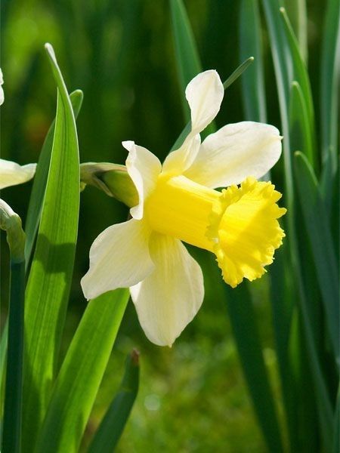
Q1. Give me the longest visible dimension of the flower center @ (221, 222). (Unit: centimetres)
A1. 4.2 cm or so.

Q2. Width of the white daffodil petal @ (168, 291) please. (Unit: centimetres)
A2. roughly 2.3 cm

Q3. What is the depth value of the green leaf blade @ (50, 266), in centimetres?
A3. About 34.5 cm from the camera.

Q4. How wide does the hand have to open to take the flower center @ (221, 222), in centimetres?
A4. Looks like 3.0 cm.

Q5. What's the distance to the flower center @ (221, 222) from the camera position, in centimetres?
A5. Depth: 32.4 cm.

Q6. Depth to the white daffodil petal @ (168, 291), please. (Unit: centimetres)
A6. The white daffodil petal @ (168, 291) sits about 34.1 cm away.

